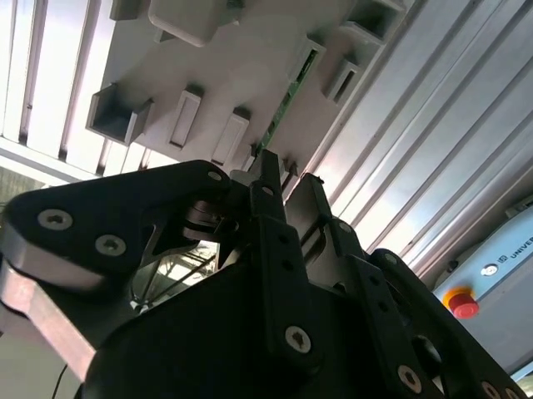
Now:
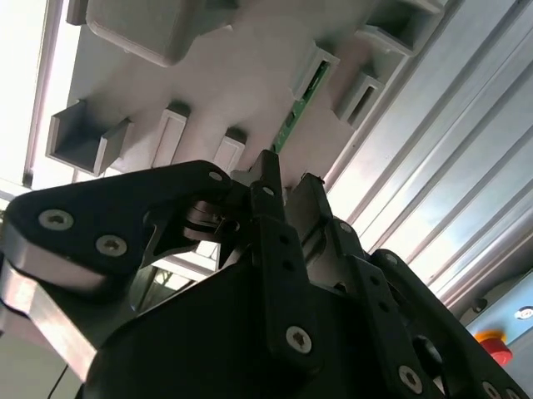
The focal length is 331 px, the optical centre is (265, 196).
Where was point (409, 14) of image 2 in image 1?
[381, 12]
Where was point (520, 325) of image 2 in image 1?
[486, 281]
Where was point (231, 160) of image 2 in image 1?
[237, 135]
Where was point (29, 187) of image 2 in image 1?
[64, 161]
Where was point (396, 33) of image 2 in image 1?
[371, 27]
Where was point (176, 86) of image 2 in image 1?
[193, 71]
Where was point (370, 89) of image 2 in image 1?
[351, 73]
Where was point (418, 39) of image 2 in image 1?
[387, 32]
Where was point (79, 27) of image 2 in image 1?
[114, 23]
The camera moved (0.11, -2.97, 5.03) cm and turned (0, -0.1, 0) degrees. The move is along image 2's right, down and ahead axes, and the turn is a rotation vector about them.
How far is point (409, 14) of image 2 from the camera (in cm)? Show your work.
In image 1: (381, 12)
Lens distortion: small
Corrected for the turn = (381, 12) rotated by (0, 0.1, 0) degrees = (382, 12)
Parallax in x = 382 - 409 = -27 px
Pixels from centre = 382 - 265 = 117 px
Depth = (focal length · move right - pixels from centre · move ahead) / parallax = (331 · 0.11 - 117 · 5.03) / (-27) = (36.41 - 588.51) / (-27) = -552.1 / (-27) = 20.4 cm
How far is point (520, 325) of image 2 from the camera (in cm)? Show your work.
In image 1: (486, 281)
Lens distortion: small
Corrected for the turn = (486, 281) rotated by (0, 0.1, 0) degrees = (487, 281)
Parallax in y = 281 - 325 = -44 px
Pixels from centre = 281 - 196 = 85 px
Depth = (focal length · move down - pixels from centre · move ahead) / parallax = (331 · (-2.97) - 85 · 5.03) / (-44) = (-983.07 - 427.55) / (-44) = -1410.62 / (-44) = 32.1 cm
